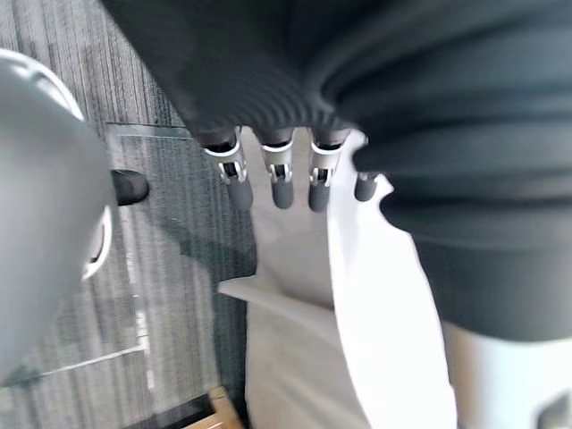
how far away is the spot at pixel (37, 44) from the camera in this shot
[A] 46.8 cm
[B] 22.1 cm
[A] 46.8 cm
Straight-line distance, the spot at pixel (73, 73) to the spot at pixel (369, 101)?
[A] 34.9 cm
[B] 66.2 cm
[B] 66.2 cm
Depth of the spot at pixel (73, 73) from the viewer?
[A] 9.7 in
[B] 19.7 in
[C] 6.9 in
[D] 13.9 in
[B] 19.7 in
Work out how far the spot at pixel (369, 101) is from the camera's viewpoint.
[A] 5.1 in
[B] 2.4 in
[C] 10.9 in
[B] 2.4 in
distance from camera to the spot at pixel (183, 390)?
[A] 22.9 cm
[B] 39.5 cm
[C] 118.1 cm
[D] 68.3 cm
[D] 68.3 cm
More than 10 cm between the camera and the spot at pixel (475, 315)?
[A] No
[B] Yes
[A] No
